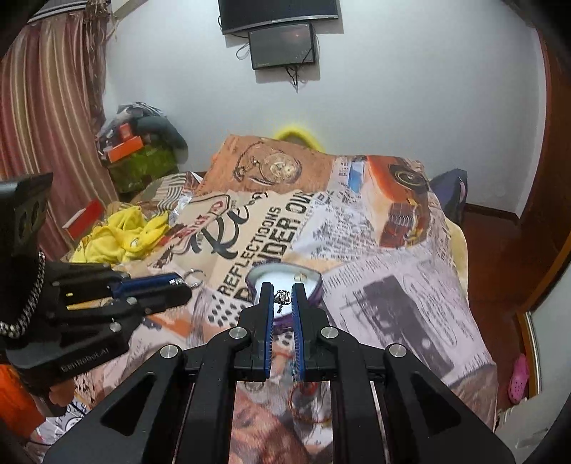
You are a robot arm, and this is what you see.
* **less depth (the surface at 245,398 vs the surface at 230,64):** The surface at 245,398.
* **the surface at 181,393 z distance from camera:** 56 mm.
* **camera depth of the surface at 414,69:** 853 mm.
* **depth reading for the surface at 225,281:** 331 mm.
